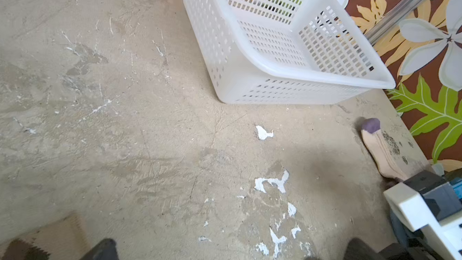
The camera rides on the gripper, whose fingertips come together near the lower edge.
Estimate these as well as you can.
How far ahead of the fingertips is the white basket at (286, 50), measured along the gripper's pointing direction?
Answer:
Roughly 16.6 in.
I need to line up with the white basket at (286, 50). How far sideways?
Answer:
Right: 4.2 in.
